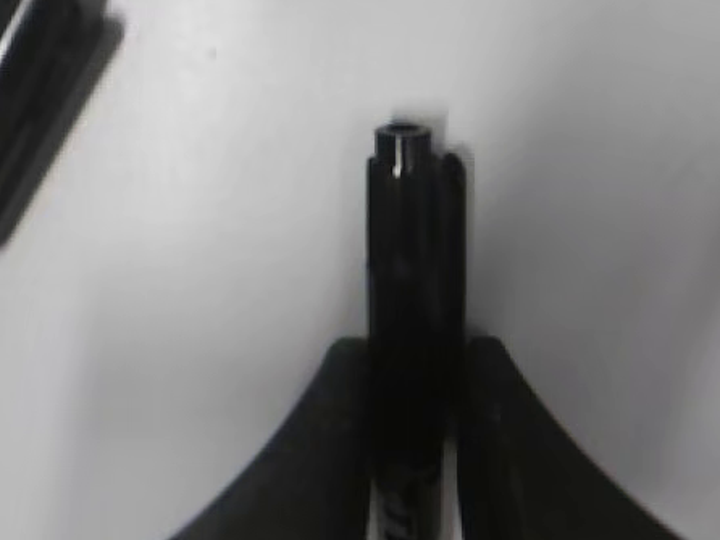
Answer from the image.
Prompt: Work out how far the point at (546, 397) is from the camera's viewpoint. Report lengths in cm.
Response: Somewhere near 11.5 cm.

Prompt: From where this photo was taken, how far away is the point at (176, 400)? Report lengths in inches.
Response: I'd say 4.7 in.

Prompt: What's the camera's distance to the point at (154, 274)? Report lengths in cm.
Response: I'd say 11.0 cm.

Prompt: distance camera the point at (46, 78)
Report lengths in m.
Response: Depth: 0.092 m.

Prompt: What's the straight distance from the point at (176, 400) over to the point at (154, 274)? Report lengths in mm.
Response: Approximately 20 mm.

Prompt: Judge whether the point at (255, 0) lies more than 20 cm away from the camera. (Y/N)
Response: N

